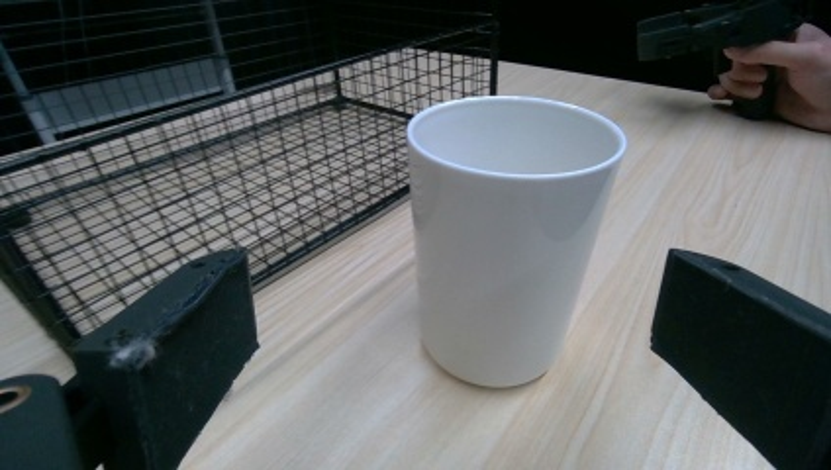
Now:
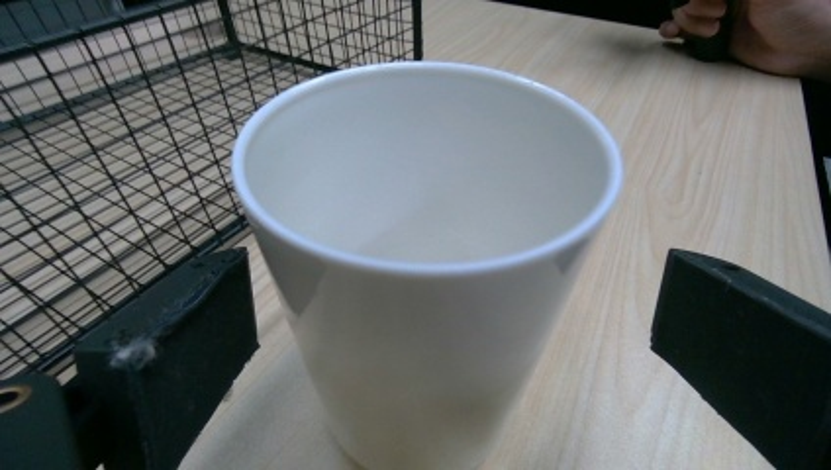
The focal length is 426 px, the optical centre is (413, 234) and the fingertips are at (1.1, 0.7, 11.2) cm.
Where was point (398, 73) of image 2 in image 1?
[473, 105]
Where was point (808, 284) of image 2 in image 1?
[827, 297]
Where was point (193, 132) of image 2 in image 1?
[301, 164]
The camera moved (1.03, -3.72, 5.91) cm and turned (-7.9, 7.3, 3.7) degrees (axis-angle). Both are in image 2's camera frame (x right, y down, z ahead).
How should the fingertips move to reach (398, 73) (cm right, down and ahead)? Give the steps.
Match in image 1: (473, 105)
Lens distortion: small
Without the rotation = (473, 105) rotated by (7.9, -7.3, -3.7) degrees = (409, 37)
Parallax in y = 37 - 73 = -36 px
Pixels from centre = 37 - 234 = -197 px
Depth = (focal length * move down - pixels from centre * move ahead) / parallax = (426 * (-3.72) - (-197) * 5.91) / (-36) = (-1584.72 - (-1164.27)) / (-36) = -420.45 / (-36) = 11.7 cm
Right of the camera = (x - centre x) * depth / focal length = (398 - 413) * 11.7 / 426 = -0.4 cm
Down from the camera = (y - centre y) * depth / focal length = (73 - 234) * 11.7 / 426 = -4.4 cm
Offset = (right, down, depth) - fingertips = (-0.4, -4.4, 11.7) - (1.1, 0.7, 11.2) = (-1.5, -5.1, 0.5) cm
Is that point where the fingertips would close? no
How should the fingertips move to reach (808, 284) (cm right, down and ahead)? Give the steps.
Match in image 1: (827, 297)
Lens distortion: small
Without the rotation = (827, 297) rotated by (7.9, -7.3, -3.7) degrees = (732, 212)
Parallax in x = 732 - 808 = -76 px
Pixels from centre = 732 - 413 = 319 px
Depth = (focal length * move right - pixels from centre * move ahead) / parallax = (426 * 1.03 - 319 * 5.91) / (-76) = (438.78 - 1885.29) / (-76) = -1446.51 / (-76) = 19.0 cm
Right of the camera: about 17.8 cm
Down from the camera: about 2.3 cm
Offset = (right, down, depth) - fingertips = (17.8, 2.3, 19.0) - (1.1, 0.7, 11.2) = (16.7, 1.6, 7.8) cm
Is that point where the fingertips would close? no
